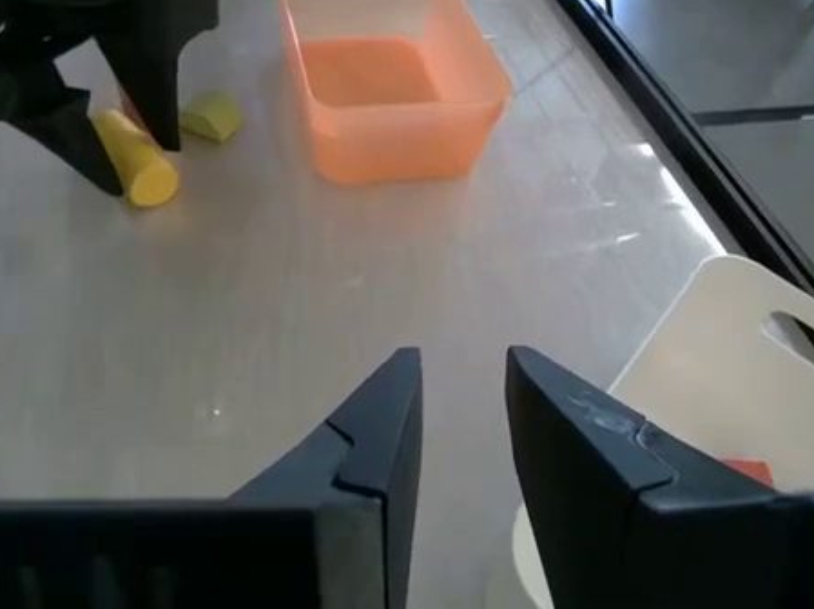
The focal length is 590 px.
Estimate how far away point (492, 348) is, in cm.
32.6
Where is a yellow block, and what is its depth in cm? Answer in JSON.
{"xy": [147, 173], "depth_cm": 33.4}
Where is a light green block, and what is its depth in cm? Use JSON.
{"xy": [213, 116], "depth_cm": 37.9}
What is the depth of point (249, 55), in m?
0.445
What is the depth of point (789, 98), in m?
2.078
